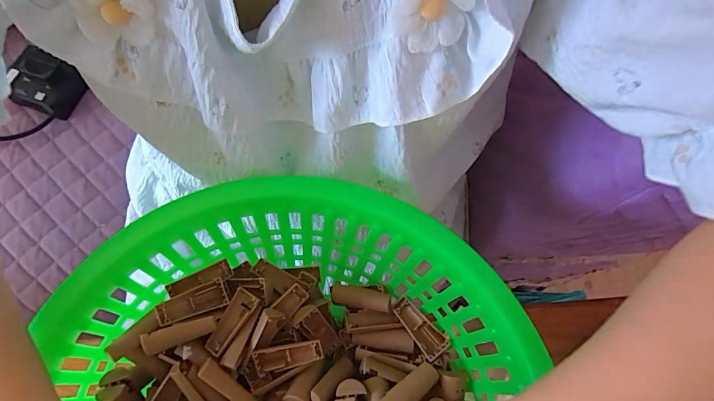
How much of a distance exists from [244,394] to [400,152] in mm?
201

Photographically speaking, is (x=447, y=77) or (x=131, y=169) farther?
(x=131, y=169)

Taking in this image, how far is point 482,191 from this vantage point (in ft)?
1.539

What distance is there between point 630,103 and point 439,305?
176 millimetres

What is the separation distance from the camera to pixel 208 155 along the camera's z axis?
0.919ft

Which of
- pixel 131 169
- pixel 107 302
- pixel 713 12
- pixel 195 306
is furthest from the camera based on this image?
pixel 131 169

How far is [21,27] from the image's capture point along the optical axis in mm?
187

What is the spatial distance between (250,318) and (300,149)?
132 mm

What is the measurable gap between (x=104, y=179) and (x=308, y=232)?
0.324 metres

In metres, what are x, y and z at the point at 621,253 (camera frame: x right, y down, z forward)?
(0.307, 0.063, 0.490)

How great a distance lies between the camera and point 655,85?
178 millimetres

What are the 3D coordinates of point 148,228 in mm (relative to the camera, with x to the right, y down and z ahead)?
(-139, 19, 257)

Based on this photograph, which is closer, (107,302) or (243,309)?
(107,302)

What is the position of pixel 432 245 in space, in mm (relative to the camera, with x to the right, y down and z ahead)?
(49, 31, 271)

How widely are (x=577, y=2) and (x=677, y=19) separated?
0.147ft

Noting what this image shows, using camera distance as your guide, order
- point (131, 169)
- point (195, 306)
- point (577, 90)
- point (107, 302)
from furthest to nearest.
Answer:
point (131, 169)
point (195, 306)
point (107, 302)
point (577, 90)

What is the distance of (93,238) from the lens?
459 millimetres

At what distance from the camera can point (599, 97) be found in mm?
204

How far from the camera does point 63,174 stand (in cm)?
46.4

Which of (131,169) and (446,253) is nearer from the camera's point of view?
(446,253)

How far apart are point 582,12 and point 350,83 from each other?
118 millimetres

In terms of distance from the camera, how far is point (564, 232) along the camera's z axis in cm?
40.5

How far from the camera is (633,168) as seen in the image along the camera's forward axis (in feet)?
0.980
